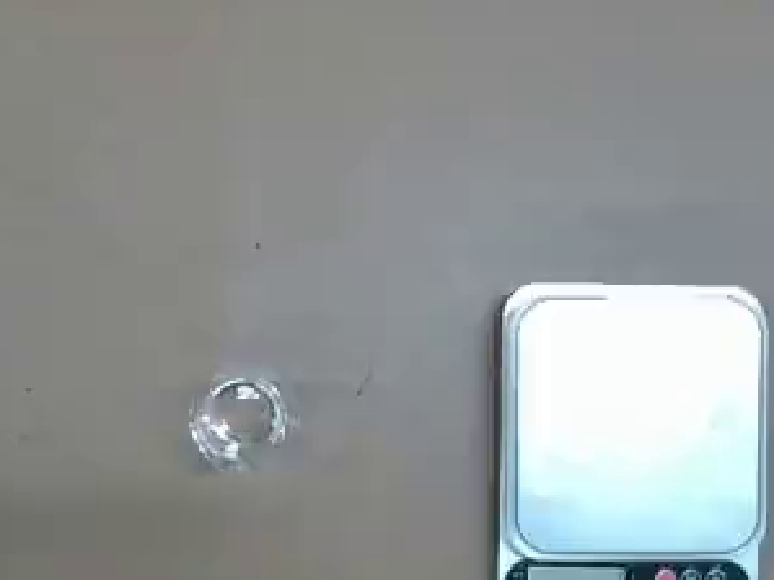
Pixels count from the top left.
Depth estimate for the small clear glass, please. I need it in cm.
57.3
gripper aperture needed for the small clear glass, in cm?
5.9
